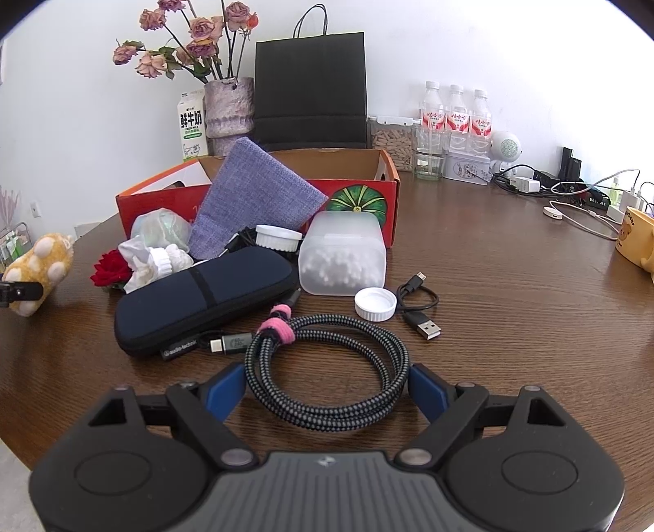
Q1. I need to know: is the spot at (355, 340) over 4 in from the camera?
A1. yes

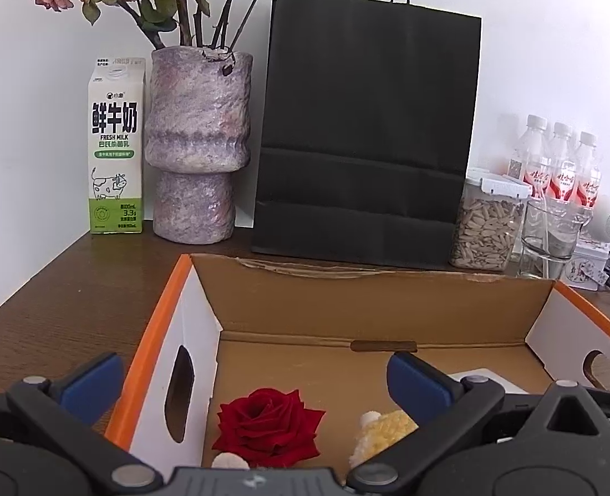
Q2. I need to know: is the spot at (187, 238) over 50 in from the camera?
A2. no

